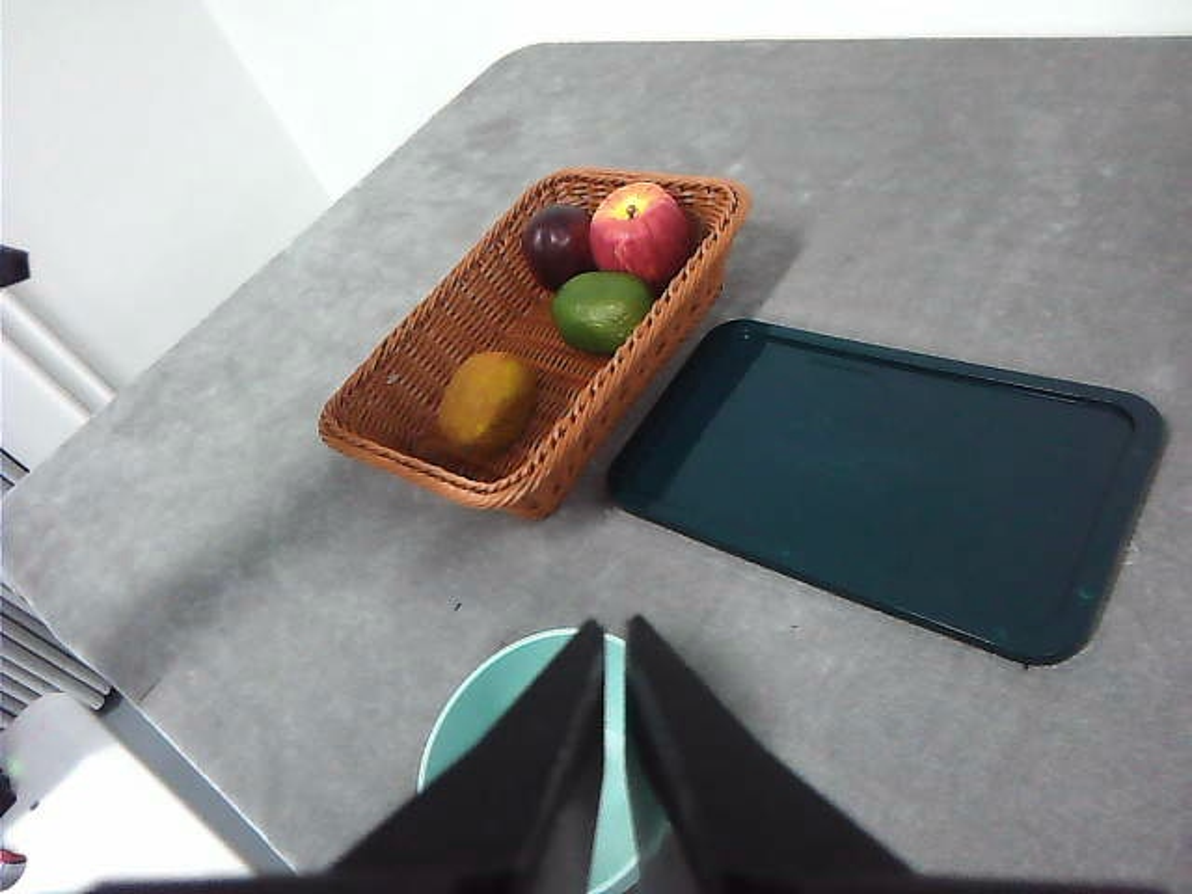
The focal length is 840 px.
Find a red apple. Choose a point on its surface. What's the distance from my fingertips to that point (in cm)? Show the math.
Where the fingertips would meet: pixel (617, 646), depth ~ 12.3 cm
Red apple: pixel (639, 231), depth ~ 55.1 cm
Forward = object depth - fingertip depth = 55.1 - 12.3 = 42.8 cm
Right of the fingertips ~ 1.8 cm
Down from the fingertips ~ -16.9 cm
Distance = sqrt(forward**2 + right**2 + down**2) = sqrt(42.8**2 + 1.8**2 + (-16.9)**2) = 46.1 cm
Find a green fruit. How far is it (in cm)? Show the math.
Location: (602, 310)
Edge pixels: (567, 344), (626, 274)
Apparent size = sqrt((626 - 567)**2 + (344 - 274)**2) = 92 px
True size ~ 6.1 cm
Depth = focal length * true size / apparent size = 840 * 6.1 / 92 = 55.7 cm
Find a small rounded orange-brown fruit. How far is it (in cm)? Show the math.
Location: (488, 399)
Edge pixels: (460, 457), (511, 355)
Apparent size = sqrt((511 - 460)**2 + (457 - 355)**2) = 114 px
True size ~ 7.4 cm
Depth = focal length * true size / apparent size = 840 * 7.4 / 114 = 54.5 cm
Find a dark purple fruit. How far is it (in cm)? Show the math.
Location: (557, 239)
Edge pixels: (527, 258), (589, 227)
Apparent size = sqrt((589 - 527)**2 + (258 - 227)**2) = 69 px
True size ~ 5.2 cm
Depth = focal length * true size / apparent size = 840 * 5.2 / 69 = 63.3 cm
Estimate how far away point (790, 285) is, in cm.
58.3
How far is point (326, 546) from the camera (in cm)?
56.4
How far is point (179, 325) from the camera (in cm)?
147.1
